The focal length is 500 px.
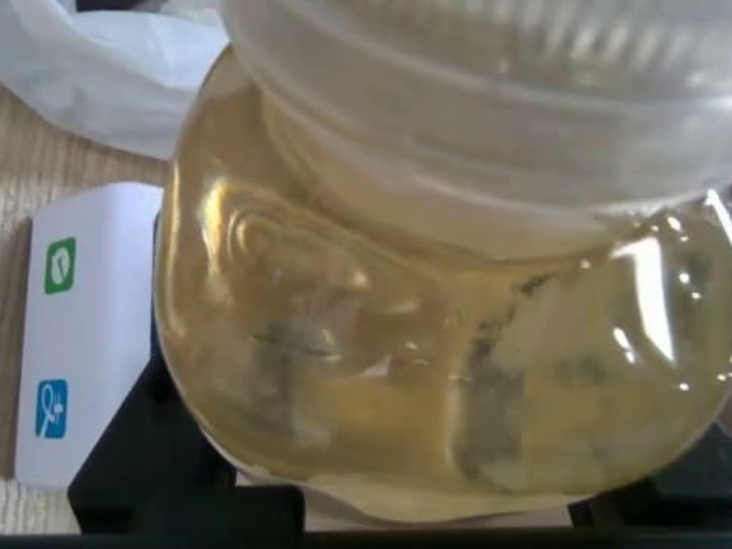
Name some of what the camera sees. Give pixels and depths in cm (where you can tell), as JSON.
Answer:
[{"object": "bottle", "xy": [461, 351]}, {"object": "scanner", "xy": [80, 359], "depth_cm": 14.6}]

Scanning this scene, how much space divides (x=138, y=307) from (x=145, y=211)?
0.03m

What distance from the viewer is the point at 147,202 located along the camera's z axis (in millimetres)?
156

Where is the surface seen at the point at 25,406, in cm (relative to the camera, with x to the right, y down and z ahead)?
(-11.1, 4.3, 15.5)

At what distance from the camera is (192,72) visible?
16.6 cm

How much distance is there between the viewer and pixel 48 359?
0.501ft

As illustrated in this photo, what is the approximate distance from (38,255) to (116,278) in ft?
0.14

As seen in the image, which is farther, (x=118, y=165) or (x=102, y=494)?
(x=118, y=165)

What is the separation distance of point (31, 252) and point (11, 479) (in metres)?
0.08

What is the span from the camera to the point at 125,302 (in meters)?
0.15

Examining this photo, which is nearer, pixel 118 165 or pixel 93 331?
pixel 93 331

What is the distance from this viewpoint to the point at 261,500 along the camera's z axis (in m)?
0.07

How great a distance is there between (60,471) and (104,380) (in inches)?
1.24

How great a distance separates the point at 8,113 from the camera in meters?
0.17

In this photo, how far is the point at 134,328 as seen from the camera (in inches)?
5.73

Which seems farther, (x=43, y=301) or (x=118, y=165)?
(x=118, y=165)

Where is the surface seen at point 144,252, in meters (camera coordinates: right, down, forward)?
(-0.070, -0.007, 0.152)

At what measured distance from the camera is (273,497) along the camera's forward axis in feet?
0.21
